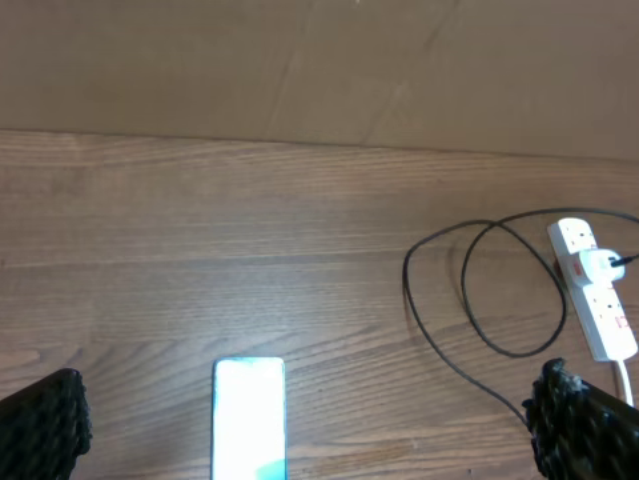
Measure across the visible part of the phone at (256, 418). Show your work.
Actual size ≈ 7.5 cm
Opposite edges: (213, 418), (285, 418)
Apparent size = 285 - 213 = 72 px
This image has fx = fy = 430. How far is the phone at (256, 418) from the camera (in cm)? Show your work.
Distance from the camera = focal length · actual size / apparent size = 430 · 7.5 / 72 = 44.8 cm
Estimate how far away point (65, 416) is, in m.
0.086
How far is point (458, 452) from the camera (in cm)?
50.4
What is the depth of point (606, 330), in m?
0.596
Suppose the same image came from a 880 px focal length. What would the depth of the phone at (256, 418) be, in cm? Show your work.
Distance from the camera = focal length · actual size / apparent size = 880 · 7.5 / 72 = 91.7 cm
